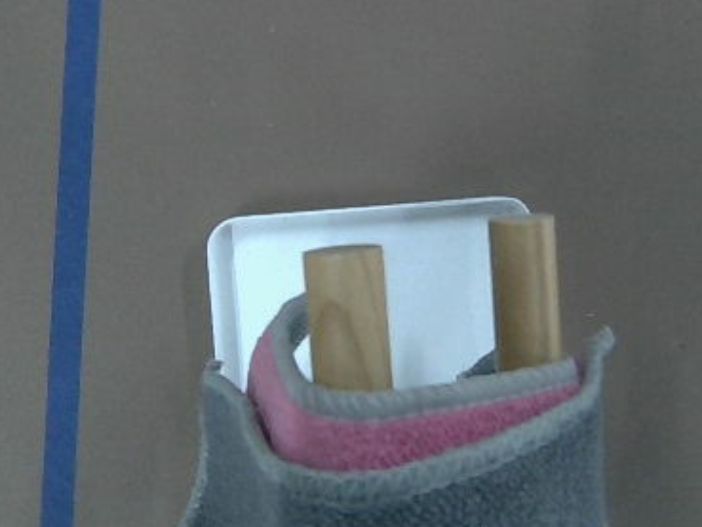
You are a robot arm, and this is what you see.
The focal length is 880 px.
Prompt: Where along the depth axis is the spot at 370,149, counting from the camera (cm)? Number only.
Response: 28.9

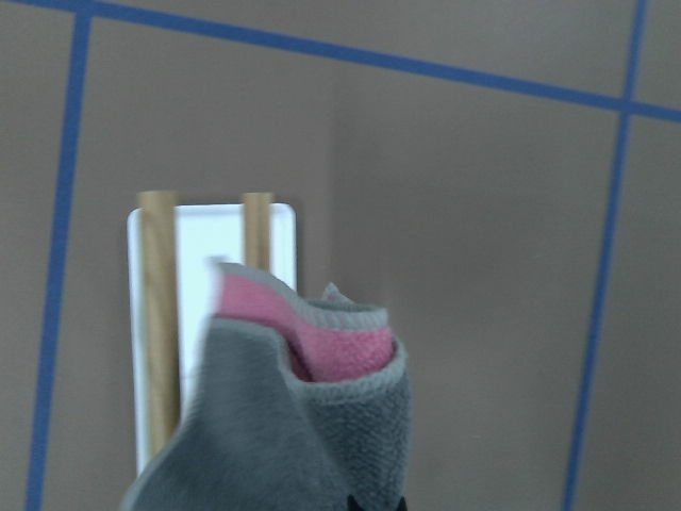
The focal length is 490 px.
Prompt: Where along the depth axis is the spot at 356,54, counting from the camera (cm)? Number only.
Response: 36.6

